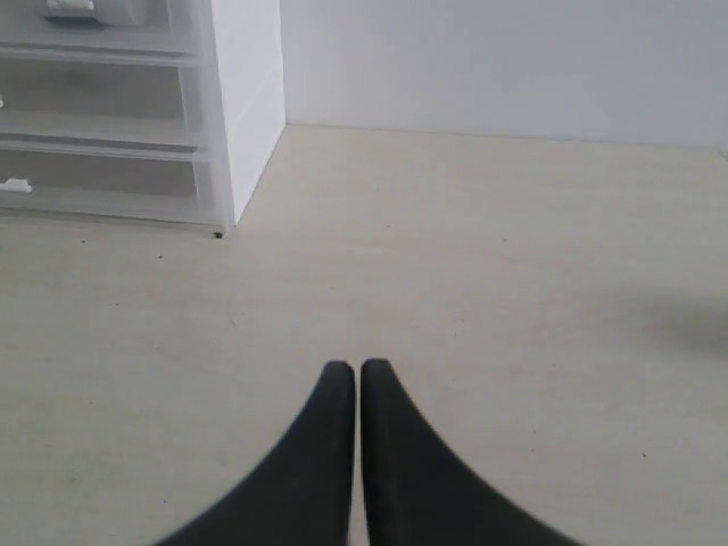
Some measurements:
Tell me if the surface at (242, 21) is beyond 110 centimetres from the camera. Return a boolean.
False
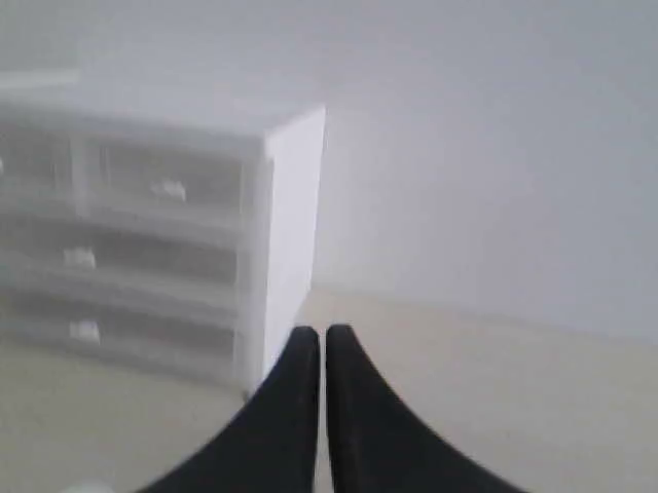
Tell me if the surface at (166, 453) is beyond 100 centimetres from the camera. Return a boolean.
False
